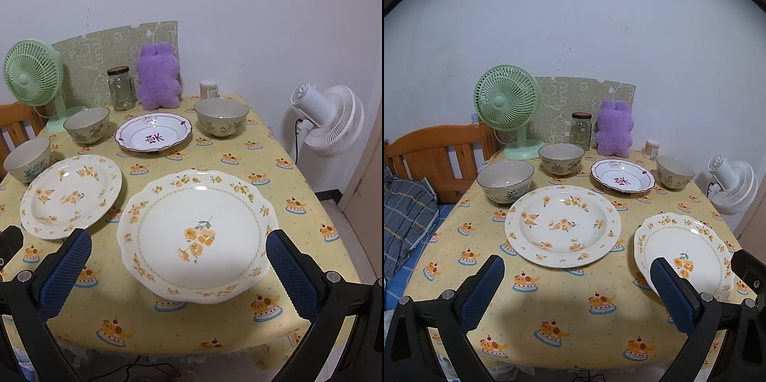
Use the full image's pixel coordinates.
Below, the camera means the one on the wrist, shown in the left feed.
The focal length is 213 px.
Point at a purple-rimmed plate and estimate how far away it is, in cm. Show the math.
Pixel: (153, 137)
Opposite edges: (115, 139), (192, 125)
Size in the image = √((192 − 115)² + (139 − 125)²) = 78 px
Real size ≈ 17.7 cm
Distance = focal length × real size / size in the image = 213 × 17.7 / 78 = 48.3 cm
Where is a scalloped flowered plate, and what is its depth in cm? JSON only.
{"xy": [197, 234], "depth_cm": 28.6}
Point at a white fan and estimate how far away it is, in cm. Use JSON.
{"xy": [328, 121], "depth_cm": 58.3}
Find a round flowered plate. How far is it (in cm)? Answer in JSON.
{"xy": [71, 196], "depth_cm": 36.2}
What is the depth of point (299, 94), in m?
0.61
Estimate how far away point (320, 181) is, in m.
1.08
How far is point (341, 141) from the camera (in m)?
0.53
